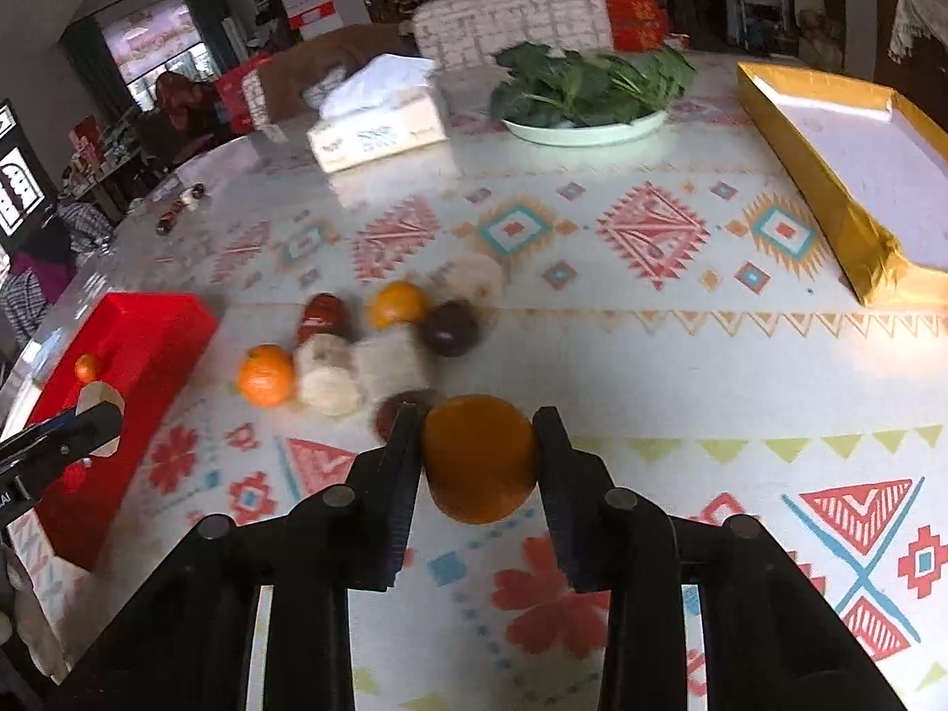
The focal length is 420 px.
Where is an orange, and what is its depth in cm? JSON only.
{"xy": [478, 443], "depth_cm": 9.8}
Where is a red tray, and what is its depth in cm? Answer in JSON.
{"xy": [146, 341], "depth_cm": 31.0}
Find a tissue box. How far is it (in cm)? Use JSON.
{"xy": [409, 121], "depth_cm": 38.7}
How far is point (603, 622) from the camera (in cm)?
11.3
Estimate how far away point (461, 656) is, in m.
0.115
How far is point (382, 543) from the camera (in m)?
0.067
